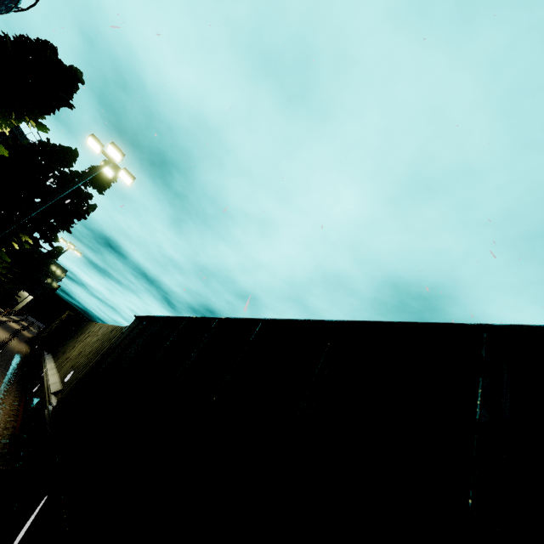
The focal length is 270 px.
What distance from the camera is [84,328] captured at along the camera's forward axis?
15125 mm

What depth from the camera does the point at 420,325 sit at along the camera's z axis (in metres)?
2.04

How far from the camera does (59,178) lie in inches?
1065

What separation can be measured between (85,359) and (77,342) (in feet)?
15.1

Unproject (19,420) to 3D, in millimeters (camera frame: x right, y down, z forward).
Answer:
(-8679, 5108, 9367)

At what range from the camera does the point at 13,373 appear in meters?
15.2

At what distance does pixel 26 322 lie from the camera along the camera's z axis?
6994cm

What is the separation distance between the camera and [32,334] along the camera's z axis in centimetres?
4762

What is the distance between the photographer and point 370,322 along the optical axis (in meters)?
2.36

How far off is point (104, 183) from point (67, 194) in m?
3.53

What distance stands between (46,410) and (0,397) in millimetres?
6670

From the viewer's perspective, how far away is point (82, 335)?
13.9m

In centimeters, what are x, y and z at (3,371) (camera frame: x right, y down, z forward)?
(-1423, 530, 1443)

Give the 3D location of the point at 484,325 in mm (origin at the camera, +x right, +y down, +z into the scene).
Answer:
(1371, 349, 1758)

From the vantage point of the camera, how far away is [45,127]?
988 cm
